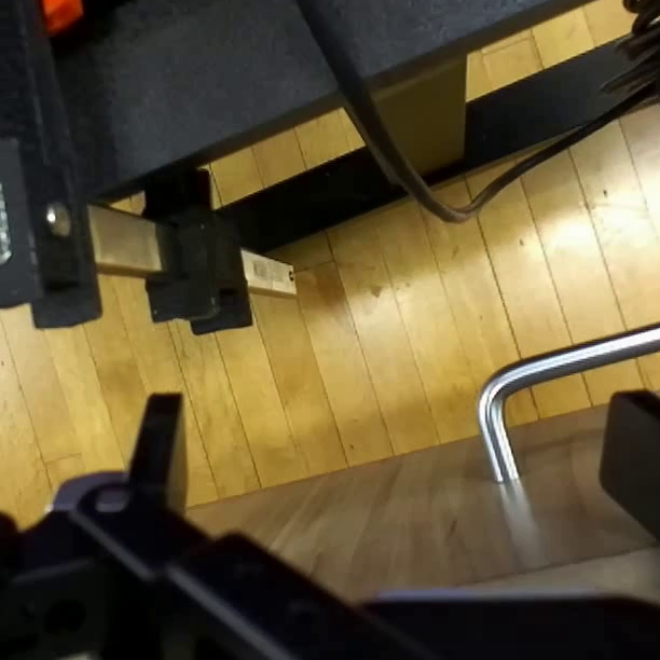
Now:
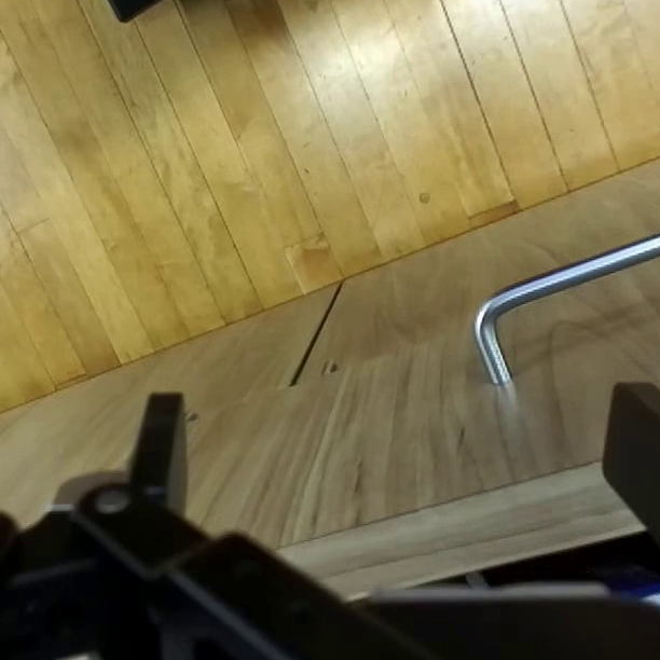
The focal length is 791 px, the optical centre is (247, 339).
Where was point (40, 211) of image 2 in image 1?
[72, 445]
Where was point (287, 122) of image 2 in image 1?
[337, 396]
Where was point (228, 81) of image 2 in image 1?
[282, 348]
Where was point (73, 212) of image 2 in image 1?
[106, 452]
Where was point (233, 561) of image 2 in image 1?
on the gripper
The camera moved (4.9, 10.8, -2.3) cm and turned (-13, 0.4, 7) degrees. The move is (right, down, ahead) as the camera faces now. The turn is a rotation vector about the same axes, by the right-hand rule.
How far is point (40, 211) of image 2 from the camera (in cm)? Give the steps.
Match in image 1: (72, 445)
Lens distortion: small
With the camera's turn undone = (72, 445) rotated by (13, -0.4, -7) degrees = (71, 286)
Shift in y = 286 - 211 = 75 px
Pixels from centre = 286 - 339 = -53 px
Depth = (focal length * move down - pixels from centre * move ahead) / shift = (791 * 10.8 - (-53) * (-2.3)) / 75 = (8542.8 - 121.9) / 75 = 8420.9 / 75 = 112.3 cm
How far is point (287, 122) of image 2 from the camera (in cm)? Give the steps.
Match in image 1: (337, 396)
Lens distortion: small
With the camera's turn undone = (337, 396) rotated by (13, -0.4, -7) degrees = (328, 205)
Shift in y = 205 - 122 = 83 px
Pixels from centre = 205 - 339 = -134 px
Depth = (focal length * move down - pixels from centre * move ahead) / shift = (791 * 10.8 - (-134) * (-2.3)) / 83 = (8542.8 - 308.2) / 83 = 8234.6 / 83 = 99.2 cm
